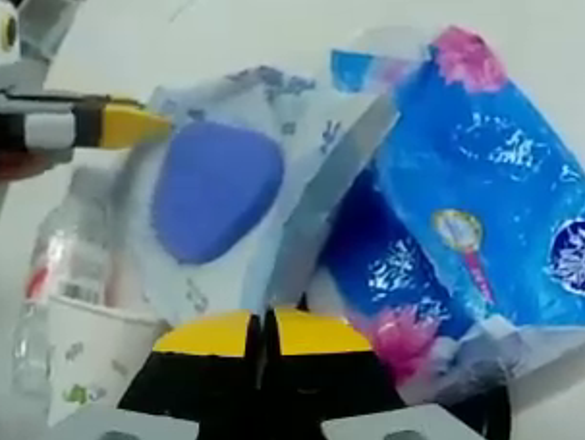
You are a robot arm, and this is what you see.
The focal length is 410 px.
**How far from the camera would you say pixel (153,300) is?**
The camera is 18.8 cm from pixel (153,300).

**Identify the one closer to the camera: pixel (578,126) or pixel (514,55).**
Pixel (578,126) sits closer.

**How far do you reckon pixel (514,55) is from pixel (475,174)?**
~6.5 cm

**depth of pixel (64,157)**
I'd estimate 25.2 cm.

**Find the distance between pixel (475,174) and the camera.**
Roughly 12.5 cm from the viewpoint.

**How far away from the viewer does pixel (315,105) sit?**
It's 15.2 cm away.

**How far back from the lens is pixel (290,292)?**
Maybe 13.0 cm.

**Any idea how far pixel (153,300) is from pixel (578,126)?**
Best guess: 19.6 cm.

